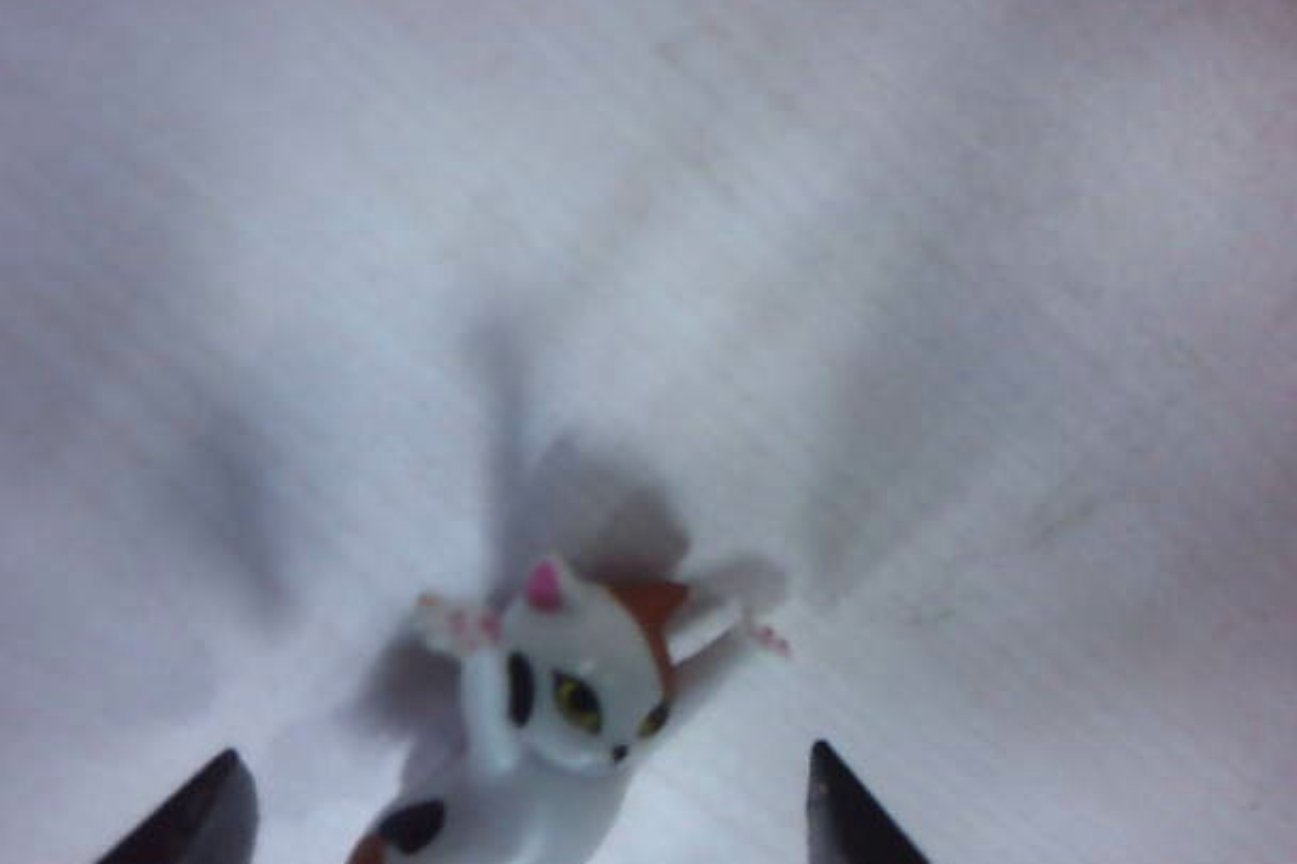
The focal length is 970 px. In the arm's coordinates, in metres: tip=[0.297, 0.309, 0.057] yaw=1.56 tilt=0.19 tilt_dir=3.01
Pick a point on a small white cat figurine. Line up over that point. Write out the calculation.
Small white cat figurine: pixel (574, 677)
Where the gripper would land: (537, 746)
Error right in the picture ≈ 0.004 m
Error up in the picture ≈ 0.008 m
Picture right, in the arm's axes = (cos(yaw), sin(yaw)) = (cos(1.56), sin(1.56)) = (0.011, 1.000)
Picture up, in the arm's axes = (-sin(yaw), cos(yaw)) = (-1.000, 0.011)
Move = error right * picture right + error up * picture up = 0.004 * (0.011, 1.000) + 0.008 * (-1.000, 0.011) = (-0.008, 0.004) m
Target = tip + move = (0.297, 0.309) + (-0.008, 0.004) = (0.289, 0.313) m
Distance to move = sqrt((-0.008)^2 + 0.004^2) = 0.009 m
Lined up to begin with (within 0.02 m)? 0.009 < 0.02, so yes
